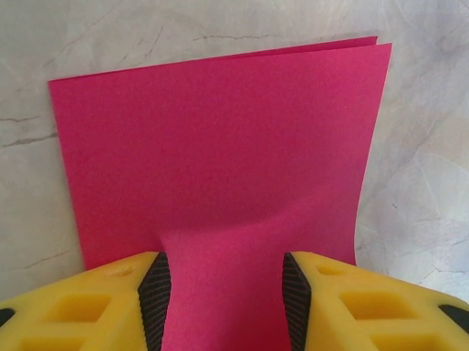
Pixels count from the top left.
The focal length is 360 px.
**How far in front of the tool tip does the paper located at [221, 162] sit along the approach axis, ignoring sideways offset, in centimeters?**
1.2 centimeters

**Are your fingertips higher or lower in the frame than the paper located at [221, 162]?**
lower

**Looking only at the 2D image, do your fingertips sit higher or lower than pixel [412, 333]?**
higher

